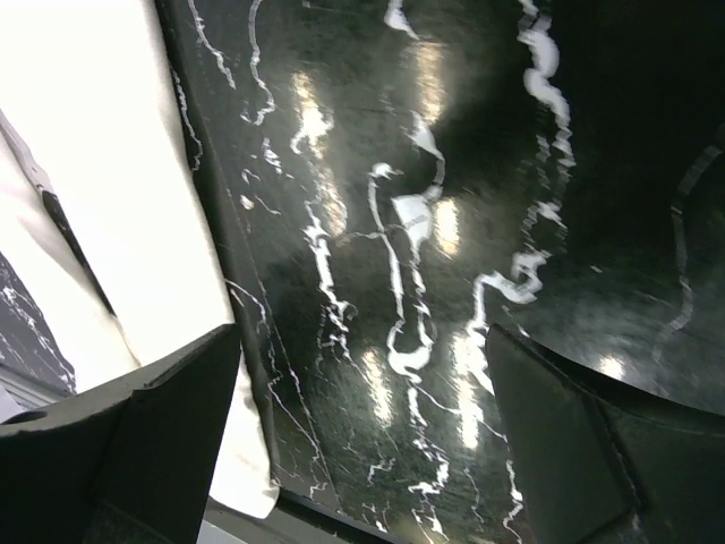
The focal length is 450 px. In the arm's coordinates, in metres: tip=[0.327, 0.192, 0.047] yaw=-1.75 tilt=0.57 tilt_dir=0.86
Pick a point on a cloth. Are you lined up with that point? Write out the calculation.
Cloth: at (86, 95)
Where the gripper would land: (408, 278)
Gap right in the image ≈ -0.156 m
Gap up in the image ≈ 0.057 m
Image right, in the arm's axes = (cos(yaw), sin(yaw)) = (cos(-1.75), sin(-1.75)) = (-0.178, -0.984)
Image up, in the arm's axes = (-sin(yaw), cos(yaw)) = (0.984, -0.178)
Move = gap right * image right + gap up * image up = -0.156 * (-0.178, -0.984) + 0.057 * (0.984, -0.178) = (0.084, 0.143) m
New position = tip + move = (0.327, 0.192) + (0.084, 0.143) = (0.411, 0.335) m
Distance to move = sqrt(0.084^2 + 0.143^2) = 0.166 m
Lined up (within 0.02 m)? 0.166 >= 0.02, so no
